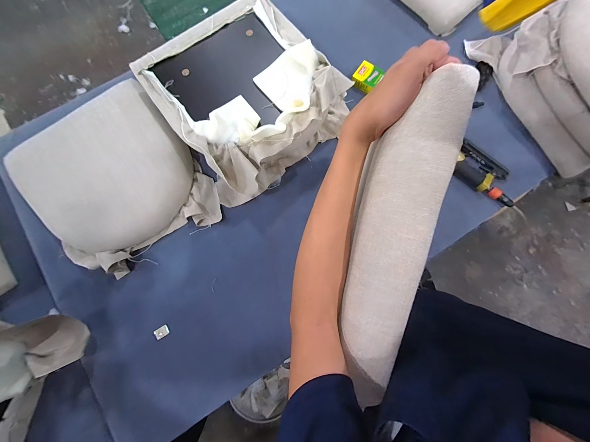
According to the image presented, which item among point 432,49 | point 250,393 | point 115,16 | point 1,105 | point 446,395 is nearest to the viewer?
point 446,395

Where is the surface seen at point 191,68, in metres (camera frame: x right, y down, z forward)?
(-0.292, -0.430, 0.701)

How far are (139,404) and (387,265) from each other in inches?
30.64

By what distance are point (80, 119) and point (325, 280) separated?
0.850 m

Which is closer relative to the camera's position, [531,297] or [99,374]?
[99,374]

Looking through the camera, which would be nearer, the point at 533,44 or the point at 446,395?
the point at 446,395

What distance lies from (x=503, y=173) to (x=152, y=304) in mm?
1090

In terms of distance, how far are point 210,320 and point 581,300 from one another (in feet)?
6.192

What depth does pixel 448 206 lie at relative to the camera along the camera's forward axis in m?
0.726

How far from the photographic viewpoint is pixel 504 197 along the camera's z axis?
71.9 cm

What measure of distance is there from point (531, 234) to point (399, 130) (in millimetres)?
1725

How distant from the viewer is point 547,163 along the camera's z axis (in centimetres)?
77.2

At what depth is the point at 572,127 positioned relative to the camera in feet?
2.248

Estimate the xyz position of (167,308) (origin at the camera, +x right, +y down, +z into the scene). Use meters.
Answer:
(-0.364, 0.249, 0.706)

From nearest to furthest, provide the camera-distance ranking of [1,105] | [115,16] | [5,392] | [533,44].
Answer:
[5,392], [533,44], [1,105], [115,16]

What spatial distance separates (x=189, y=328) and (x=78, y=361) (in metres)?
0.287

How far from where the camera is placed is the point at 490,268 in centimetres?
143.5

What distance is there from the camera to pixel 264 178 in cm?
74.6

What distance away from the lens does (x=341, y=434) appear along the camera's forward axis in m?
0.221

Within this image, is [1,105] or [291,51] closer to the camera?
[291,51]

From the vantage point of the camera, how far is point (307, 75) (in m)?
0.668

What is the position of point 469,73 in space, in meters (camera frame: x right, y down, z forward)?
(0.168, -0.142, 0.239)

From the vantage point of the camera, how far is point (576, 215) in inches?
56.53
